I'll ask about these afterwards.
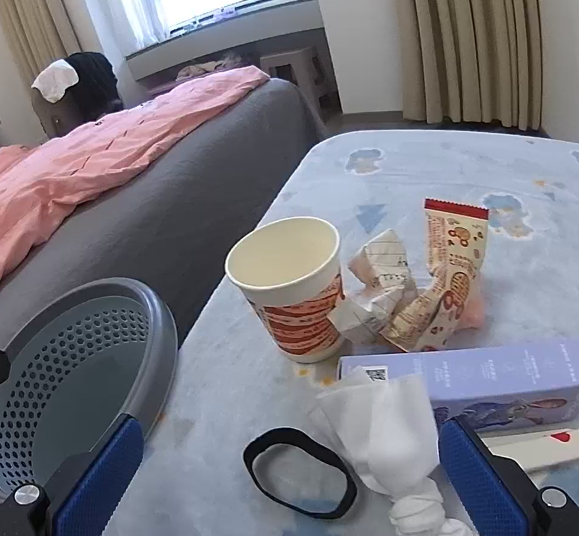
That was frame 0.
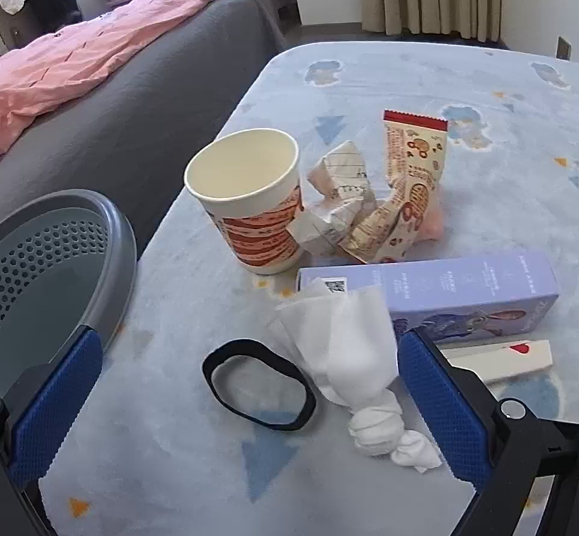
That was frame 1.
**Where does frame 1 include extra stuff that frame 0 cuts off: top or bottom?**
bottom

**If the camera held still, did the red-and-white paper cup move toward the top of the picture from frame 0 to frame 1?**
yes

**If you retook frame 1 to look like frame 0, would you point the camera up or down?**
up

